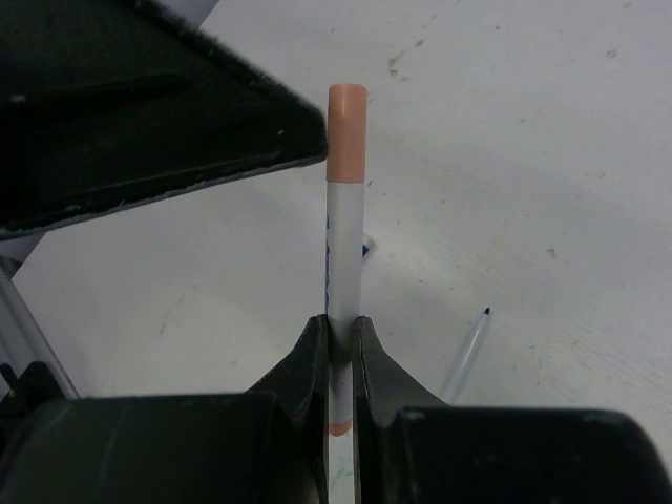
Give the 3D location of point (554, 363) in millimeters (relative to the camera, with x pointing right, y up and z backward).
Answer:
(140, -70, -273)

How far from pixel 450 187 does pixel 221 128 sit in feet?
0.894

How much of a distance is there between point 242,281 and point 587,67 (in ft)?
1.129

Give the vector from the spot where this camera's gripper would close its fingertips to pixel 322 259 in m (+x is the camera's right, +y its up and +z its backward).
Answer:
(-0.018, 0.017, -0.215)

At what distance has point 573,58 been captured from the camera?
1.086 feet

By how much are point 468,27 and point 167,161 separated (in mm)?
378

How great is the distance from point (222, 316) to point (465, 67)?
317mm

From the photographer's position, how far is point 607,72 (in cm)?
31.7

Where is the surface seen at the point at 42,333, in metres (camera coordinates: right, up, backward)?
(-0.355, -0.088, -0.479)

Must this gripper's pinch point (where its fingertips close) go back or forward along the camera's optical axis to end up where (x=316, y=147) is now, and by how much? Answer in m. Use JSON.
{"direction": "back", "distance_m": 0.047}

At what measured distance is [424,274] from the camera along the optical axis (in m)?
0.325

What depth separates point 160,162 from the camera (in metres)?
0.091

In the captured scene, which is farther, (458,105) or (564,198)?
(458,105)

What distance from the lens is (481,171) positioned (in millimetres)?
332

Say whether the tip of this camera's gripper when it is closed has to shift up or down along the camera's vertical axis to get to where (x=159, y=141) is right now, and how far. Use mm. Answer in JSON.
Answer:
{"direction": "up", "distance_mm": 44}

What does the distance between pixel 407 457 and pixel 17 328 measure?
0.610 meters

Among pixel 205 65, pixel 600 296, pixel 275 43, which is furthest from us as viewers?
pixel 275 43

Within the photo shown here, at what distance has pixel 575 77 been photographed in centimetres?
32.5

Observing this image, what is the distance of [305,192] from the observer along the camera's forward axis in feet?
1.287

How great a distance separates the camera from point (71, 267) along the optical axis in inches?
19.39

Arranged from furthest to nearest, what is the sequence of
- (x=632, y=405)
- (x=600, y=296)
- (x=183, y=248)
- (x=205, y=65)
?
1. (x=183, y=248)
2. (x=600, y=296)
3. (x=632, y=405)
4. (x=205, y=65)

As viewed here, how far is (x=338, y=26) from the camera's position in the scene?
44.1cm

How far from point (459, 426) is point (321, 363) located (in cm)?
7.0

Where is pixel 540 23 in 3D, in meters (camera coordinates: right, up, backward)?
(0.169, 0.202, -0.351)

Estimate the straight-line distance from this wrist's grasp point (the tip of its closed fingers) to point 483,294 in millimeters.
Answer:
187

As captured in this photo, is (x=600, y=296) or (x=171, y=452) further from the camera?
(x=600, y=296)

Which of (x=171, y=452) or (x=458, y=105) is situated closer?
(x=171, y=452)
